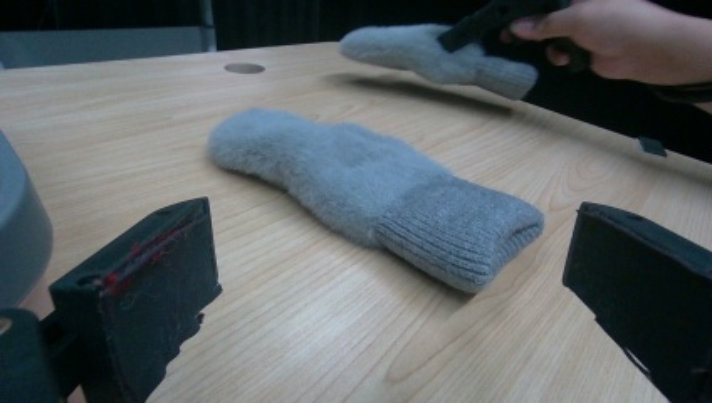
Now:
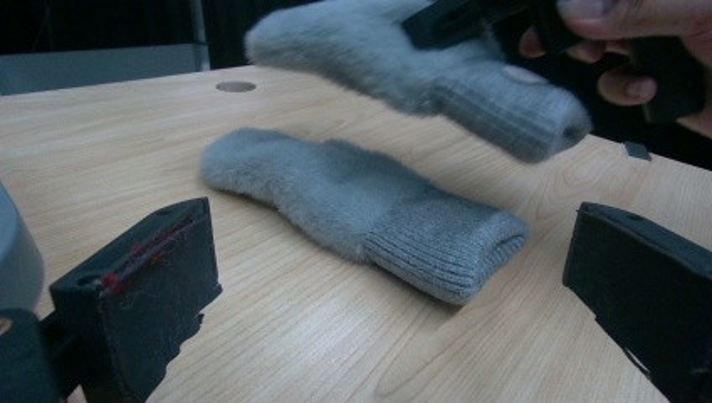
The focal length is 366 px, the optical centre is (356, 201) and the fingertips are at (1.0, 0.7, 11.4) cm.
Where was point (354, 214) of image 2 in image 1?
[367, 197]
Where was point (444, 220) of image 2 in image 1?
[459, 207]
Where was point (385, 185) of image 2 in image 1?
[398, 170]
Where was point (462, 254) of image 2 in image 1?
[478, 241]
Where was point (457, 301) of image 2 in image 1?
[471, 289]
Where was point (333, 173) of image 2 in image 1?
[345, 156]
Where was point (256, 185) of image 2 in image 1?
[266, 165]
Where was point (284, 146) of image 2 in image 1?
[295, 128]
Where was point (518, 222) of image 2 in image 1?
[534, 211]
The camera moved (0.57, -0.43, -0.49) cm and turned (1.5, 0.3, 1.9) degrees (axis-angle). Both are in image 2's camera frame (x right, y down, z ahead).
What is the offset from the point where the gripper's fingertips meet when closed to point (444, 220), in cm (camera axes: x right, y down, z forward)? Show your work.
Same point in image 1: (459, 207)
Lens distortion: small
Without the rotation = (459, 207) rotated by (-1.5, -0.3, -1.9) degrees = (457, 213)
Parallax in x = 457 - 444 = 13 px
Pixels from centre = 457 - 356 = 101 px
Depth = (focal length * move right - pixels from centre * move ahead) / parallax = (366 * 0.57 - 101 * (-0.49)) / 13 = (208.62 - (-49.49)) / 13 = 258.11 / 13 = 19.9 cm
Right of the camera = (x - centre x) * depth / focal length = (444 - 356) * 19.9 / 366 = 4.8 cm
Down from the camera = (y - centre y) * depth / focal length = (220 - 201) * 19.9 / 366 = 1.0 cm
From the fingertips = (right, down, depth) - fingertips = (4.8, 1.0, 19.9) - (1.0, 0.7, 11.4) = (3.8, 0.3, 8.5) cm
Between the fingers? no
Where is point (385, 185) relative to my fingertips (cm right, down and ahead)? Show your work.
Same point in image 1: (398, 170)
Lens distortion: small
Without the rotation = (398, 170) rotated by (-1.5, -0.3, -1.9) degrees = (395, 178)
Parallax in x = 395 - 385 = 10 px
Pixels from centre = 395 - 356 = 39 px
Depth = (focal length * move right - pixels from centre * move ahead) / parallax = (366 * 0.57 - 39 * (-0.49)) / 10 = (208.62 - (-19.11)) / 10 = 227.73 / 10 = 22.8 cm
Right of the camera = (x - centre x) * depth / focal length = (385 - 356) * 22.8 / 366 = 1.8 cm
Down from the camera = (y - centre y) * depth / focal length = (185 - 201) * 22.8 / 366 = -1.0 cm
From the fingertips = (right, down, depth) - fingertips = (1.8, -1.0, 22.8) - (1.0, 0.7, 11.4) = (0.8, -1.7, 11.4) cm
Between the fingers? no
